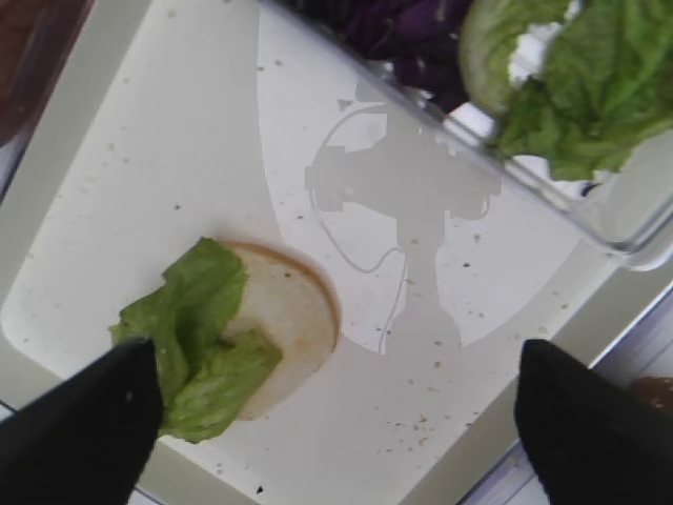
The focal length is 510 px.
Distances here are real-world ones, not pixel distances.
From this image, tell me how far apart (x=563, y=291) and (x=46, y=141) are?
241mm

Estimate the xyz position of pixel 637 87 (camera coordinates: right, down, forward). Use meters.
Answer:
(0.107, -0.053, 0.186)

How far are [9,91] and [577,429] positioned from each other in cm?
23.7

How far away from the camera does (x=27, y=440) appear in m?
0.08

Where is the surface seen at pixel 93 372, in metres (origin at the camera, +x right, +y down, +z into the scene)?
(-0.047, 0.026, 0.098)

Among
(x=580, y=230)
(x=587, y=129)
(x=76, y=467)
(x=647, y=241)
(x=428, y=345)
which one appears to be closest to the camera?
(x=76, y=467)

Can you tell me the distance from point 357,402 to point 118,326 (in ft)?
0.40

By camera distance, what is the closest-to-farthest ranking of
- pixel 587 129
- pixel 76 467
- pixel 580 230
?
pixel 76 467, pixel 587 129, pixel 580 230

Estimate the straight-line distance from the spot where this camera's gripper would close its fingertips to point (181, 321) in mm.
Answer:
121

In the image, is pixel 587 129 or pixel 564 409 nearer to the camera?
pixel 564 409

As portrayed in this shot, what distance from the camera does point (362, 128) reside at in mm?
226

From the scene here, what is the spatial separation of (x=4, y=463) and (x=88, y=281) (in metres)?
0.21

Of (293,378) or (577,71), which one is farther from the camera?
(293,378)

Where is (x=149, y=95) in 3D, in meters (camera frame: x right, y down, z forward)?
(-0.086, -0.064, 0.234)

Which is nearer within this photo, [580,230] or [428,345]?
[580,230]

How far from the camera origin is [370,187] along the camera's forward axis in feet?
0.76

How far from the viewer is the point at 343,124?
0.744 feet

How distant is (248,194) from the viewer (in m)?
0.24

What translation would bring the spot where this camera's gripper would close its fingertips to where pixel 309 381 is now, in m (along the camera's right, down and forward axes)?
(-0.015, 0.041, 0.143)

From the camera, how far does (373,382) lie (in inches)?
10.18

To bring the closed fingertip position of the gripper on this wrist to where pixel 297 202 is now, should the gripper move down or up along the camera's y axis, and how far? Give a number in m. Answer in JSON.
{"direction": "up", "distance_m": 0.049}

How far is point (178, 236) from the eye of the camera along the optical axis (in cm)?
25.0

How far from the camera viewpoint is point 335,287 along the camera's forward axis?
0.811 feet

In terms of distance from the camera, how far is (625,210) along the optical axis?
0.22 meters

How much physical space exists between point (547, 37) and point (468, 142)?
0.05 meters

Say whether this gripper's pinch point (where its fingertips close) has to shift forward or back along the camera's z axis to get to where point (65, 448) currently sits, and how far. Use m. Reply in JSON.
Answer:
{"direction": "back", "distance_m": 0.037}

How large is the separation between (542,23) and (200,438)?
223 millimetres
